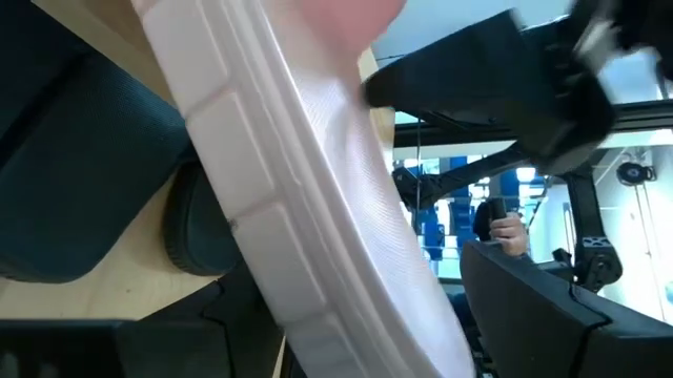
Are the camera and point (x=97, y=54) separated by more than 8 centimetres? -> Yep
What's the distance to point (x=228, y=104) from the camera position, in centimeters? Number only. -> 6.5
Taking depth into account, what's the distance between point (x=228, y=104) and point (x=7, y=79), in centimeters? Number only. -> 17.2
Give the depth of point (x=48, y=209) relative to the camera. Use centimeters. Number only. -> 17.7
I'm checking: point (x=240, y=311) further than 10 centimetres from the camera? -> Nope
